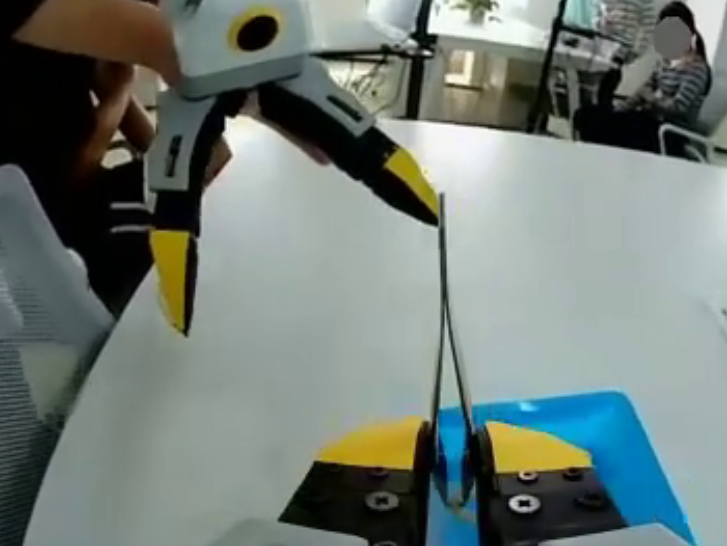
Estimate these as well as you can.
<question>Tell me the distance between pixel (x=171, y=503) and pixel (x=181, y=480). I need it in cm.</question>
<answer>1.8cm</answer>
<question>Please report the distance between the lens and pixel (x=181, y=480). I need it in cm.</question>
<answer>23.7cm</answer>
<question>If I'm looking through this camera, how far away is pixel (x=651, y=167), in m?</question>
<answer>0.667m</answer>
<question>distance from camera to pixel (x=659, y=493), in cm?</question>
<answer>17.8cm</answer>
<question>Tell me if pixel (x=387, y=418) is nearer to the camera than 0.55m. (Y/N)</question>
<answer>Y</answer>
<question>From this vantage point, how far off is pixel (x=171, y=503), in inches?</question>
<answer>8.8in</answer>
